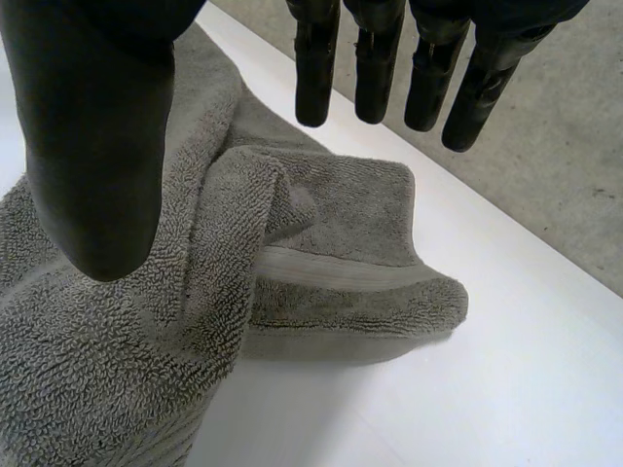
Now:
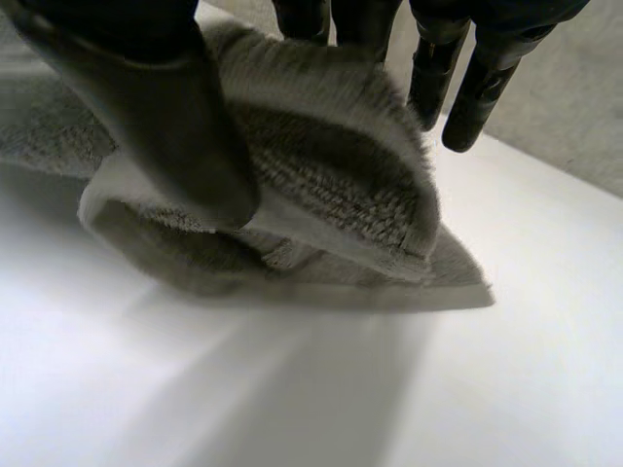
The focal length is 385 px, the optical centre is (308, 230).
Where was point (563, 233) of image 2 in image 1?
[525, 302]
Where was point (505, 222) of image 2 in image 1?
[471, 282]
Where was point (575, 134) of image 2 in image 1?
[554, 204]
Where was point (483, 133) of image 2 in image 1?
[468, 187]
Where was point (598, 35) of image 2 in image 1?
[586, 116]
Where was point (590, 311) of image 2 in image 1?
[536, 388]
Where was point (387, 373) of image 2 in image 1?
[321, 429]
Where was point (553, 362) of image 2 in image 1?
[489, 438]
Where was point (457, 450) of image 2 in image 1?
out of view
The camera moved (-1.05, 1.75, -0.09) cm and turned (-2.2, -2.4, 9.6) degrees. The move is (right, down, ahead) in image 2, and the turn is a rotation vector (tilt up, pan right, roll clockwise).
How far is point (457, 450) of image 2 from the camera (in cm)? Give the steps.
Match in image 1: out of view, so can't triangulate
Estimated depth: about 18.2 cm
